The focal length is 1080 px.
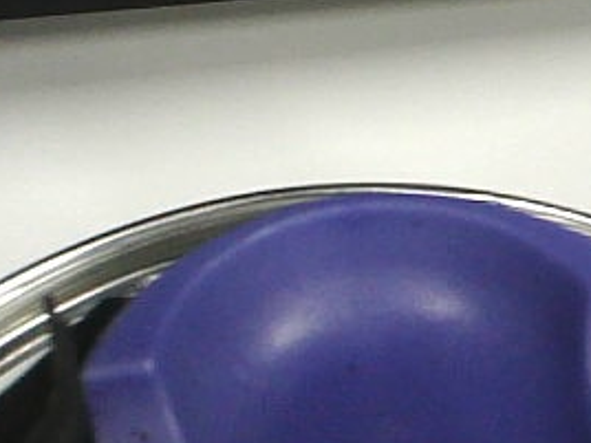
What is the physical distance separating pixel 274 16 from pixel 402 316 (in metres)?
0.334

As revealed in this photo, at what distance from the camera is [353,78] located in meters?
0.450

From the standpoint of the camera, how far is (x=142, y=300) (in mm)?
100

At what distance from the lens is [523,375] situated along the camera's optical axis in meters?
0.101

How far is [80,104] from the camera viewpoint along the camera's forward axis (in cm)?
41.2

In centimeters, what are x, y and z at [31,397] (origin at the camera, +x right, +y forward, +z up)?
(-2.0, 8.9, -1.3)

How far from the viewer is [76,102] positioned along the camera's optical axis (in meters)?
0.411

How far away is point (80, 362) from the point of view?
0.094 meters

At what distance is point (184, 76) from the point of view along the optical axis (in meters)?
0.423

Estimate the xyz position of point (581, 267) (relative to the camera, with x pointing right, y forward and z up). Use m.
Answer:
(0.027, 0.101, -0.004)

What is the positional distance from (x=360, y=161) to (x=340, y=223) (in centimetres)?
36.1

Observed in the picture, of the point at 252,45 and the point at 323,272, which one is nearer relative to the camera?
the point at 323,272

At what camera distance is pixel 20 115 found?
405 millimetres

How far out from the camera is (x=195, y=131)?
434 mm

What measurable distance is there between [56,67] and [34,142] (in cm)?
2.9

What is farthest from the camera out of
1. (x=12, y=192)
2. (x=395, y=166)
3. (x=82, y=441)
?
(x=395, y=166)

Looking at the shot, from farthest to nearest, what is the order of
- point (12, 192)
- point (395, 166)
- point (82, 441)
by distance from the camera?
point (395, 166) → point (12, 192) → point (82, 441)

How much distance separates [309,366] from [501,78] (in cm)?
39.1

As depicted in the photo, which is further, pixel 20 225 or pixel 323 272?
pixel 20 225

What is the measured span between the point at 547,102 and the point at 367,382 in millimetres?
407

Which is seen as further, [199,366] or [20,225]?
[20,225]

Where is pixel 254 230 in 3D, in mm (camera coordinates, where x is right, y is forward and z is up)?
(-4, 105, -1)
